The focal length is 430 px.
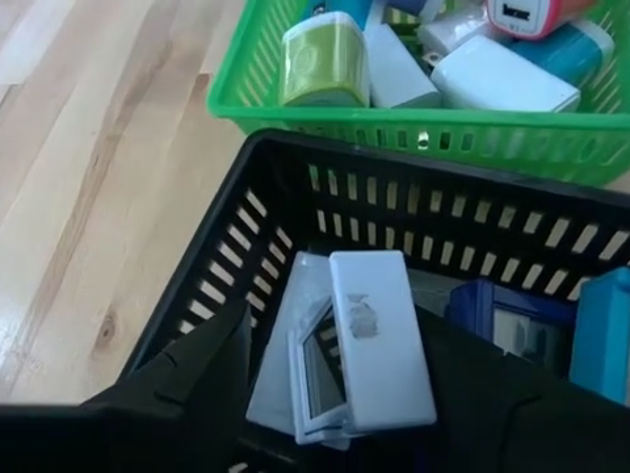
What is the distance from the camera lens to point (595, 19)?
0.630 ft

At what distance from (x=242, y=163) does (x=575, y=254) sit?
104mm

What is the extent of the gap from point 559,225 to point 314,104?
0.278ft

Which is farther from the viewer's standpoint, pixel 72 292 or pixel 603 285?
pixel 72 292

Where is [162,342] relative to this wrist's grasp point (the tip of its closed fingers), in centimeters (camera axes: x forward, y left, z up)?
(1.2, 4.7, -1.1)

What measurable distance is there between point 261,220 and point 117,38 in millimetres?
215

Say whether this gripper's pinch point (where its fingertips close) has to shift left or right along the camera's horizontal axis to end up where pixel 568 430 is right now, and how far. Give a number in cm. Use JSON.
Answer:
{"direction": "right", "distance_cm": 2.7}

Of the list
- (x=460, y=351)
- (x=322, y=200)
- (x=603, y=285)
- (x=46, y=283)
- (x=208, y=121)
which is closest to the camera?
(x=460, y=351)

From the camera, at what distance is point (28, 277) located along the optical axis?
0.20 m

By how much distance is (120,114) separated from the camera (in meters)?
0.24

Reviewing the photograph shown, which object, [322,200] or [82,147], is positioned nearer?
[322,200]

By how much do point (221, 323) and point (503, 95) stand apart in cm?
12.8

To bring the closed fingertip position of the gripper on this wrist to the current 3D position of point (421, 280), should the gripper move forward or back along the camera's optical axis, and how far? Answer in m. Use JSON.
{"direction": "forward", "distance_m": 0.045}

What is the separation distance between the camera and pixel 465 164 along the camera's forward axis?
0.12 metres

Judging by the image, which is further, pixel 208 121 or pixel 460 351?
pixel 208 121

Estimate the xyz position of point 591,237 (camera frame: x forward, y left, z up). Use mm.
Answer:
(128, -80, 0)

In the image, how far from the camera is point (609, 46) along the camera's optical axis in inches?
6.69

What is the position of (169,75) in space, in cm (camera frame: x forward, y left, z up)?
(25.2, 8.8, 9.8)

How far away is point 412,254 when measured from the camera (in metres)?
0.16

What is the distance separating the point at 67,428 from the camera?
1.31 inches

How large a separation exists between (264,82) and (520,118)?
9.8 cm

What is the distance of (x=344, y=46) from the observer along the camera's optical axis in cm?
14.7

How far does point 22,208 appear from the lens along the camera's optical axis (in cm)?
22.3

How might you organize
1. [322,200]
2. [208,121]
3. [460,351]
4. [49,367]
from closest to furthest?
1. [460,351]
2. [322,200]
3. [49,367]
4. [208,121]

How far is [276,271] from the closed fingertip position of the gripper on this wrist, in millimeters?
60

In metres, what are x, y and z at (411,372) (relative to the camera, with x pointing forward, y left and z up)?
(0.085, -0.019, -0.027)

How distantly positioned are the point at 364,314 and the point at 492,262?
0.07 meters
